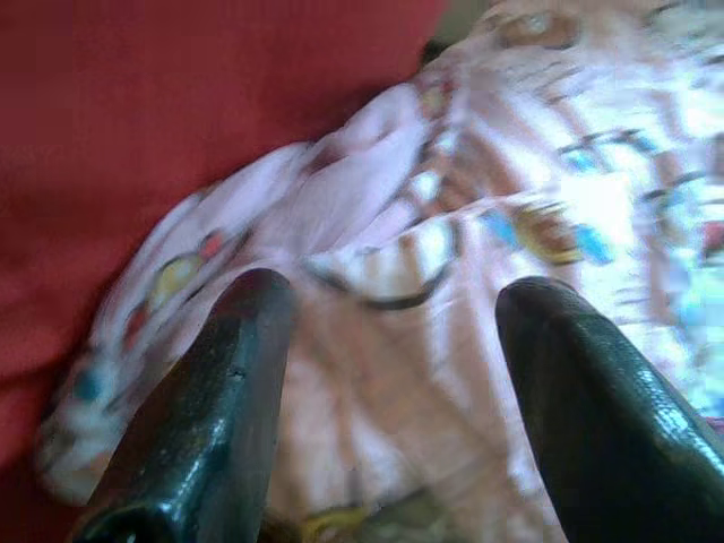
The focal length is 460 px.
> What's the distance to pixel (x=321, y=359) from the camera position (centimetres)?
36
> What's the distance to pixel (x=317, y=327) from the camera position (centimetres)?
36
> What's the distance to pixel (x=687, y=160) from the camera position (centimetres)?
53
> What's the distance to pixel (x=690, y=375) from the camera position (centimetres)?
41
